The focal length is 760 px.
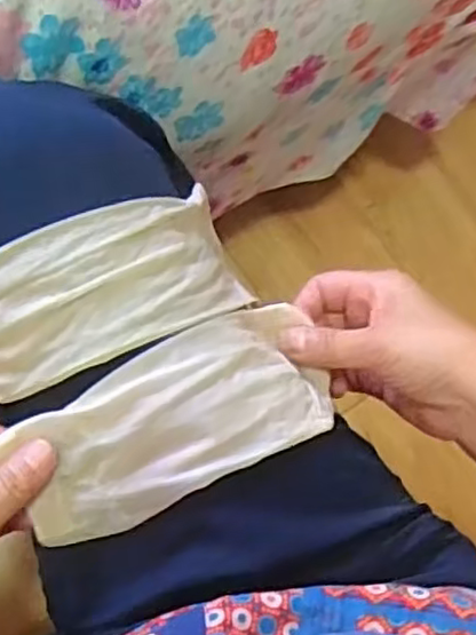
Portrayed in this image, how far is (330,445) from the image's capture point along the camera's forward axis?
15.12 inches

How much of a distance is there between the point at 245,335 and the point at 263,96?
24.0 centimetres

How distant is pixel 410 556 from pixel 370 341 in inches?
4.53

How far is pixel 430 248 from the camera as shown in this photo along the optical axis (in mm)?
932

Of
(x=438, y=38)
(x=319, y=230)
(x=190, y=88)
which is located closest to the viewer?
(x=190, y=88)

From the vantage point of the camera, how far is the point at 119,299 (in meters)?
0.351

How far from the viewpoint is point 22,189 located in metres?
0.389

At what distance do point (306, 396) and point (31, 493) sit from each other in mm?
147

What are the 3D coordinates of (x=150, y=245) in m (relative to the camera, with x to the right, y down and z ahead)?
(-0.043, -0.035, 0.369)

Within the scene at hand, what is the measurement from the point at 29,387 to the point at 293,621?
0.163 metres

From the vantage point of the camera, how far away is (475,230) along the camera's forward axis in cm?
96.2

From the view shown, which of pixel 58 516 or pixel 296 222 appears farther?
pixel 296 222

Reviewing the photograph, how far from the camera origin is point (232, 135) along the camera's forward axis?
58.5 cm

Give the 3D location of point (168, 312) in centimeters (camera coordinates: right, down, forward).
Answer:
(-3.3, -0.2, 36.2)

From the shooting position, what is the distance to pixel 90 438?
34.9cm

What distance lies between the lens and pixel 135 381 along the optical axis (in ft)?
1.144

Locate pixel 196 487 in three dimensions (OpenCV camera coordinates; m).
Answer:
(-0.019, 0.080, 0.348)

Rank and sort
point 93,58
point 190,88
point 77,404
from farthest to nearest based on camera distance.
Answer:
point 190,88 → point 93,58 → point 77,404

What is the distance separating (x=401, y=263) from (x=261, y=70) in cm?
42.4

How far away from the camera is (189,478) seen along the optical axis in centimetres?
34.8

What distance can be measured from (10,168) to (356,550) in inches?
10.20

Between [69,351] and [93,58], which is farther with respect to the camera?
[93,58]

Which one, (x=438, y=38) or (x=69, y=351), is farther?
(x=438, y=38)
